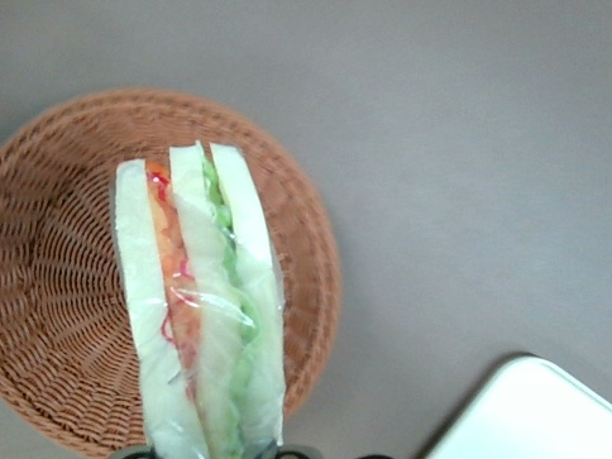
The range from the camera to pixel (300, 417) is forty-three centimetres.
Measured from the camera, the round reddish-brown wicker basket at (34, 330) sits behind pixel (178, 458) by twenty-eight centimetres.
The triangular wedge sandwich at (201, 343) appears at a camera distance of thirteen centimetres.
Weighing pixel (125, 230) against pixel (458, 338) for camera distance, the nearer is pixel (125, 230).
Measured from the camera, pixel (170, 417) is twelve centimetres away.
Judging by eye, pixel (177, 311) is fourteen centimetres from the camera.
